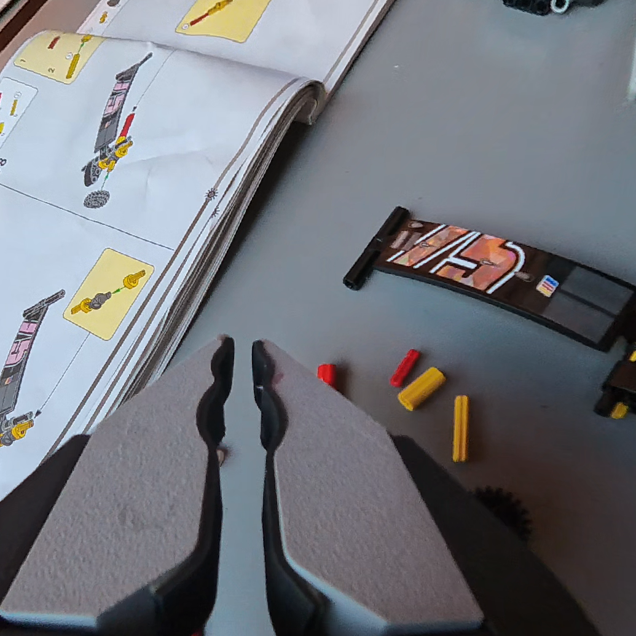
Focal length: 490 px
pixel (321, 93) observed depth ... 26.0 centimetres
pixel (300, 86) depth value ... 24.2 centimetres
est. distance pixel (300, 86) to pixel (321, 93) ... 2.1 centimetres
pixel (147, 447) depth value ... 8.6 centimetres
